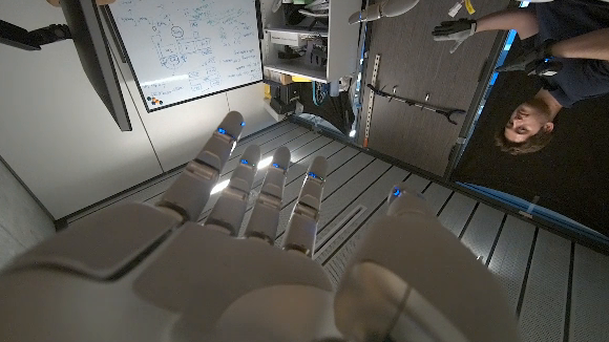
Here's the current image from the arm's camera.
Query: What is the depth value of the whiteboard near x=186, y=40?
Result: About 75.7 inches
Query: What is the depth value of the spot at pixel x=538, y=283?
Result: About 59.8 inches
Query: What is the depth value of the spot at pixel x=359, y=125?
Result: About 104.6 inches
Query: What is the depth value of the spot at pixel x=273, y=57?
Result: About 101.3 inches
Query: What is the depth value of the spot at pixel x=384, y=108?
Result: About 94.4 inches
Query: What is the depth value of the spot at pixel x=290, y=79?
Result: About 100.0 inches
